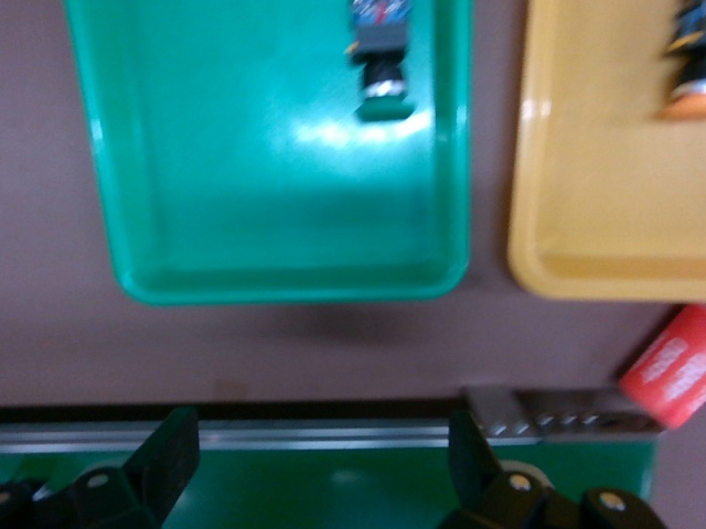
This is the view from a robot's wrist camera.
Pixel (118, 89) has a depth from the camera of 0.29m.
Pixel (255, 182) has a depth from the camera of 0.31m.
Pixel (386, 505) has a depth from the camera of 0.29m.
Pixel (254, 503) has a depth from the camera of 0.29m.
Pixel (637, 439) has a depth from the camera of 0.27m.
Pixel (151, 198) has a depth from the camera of 0.31m.
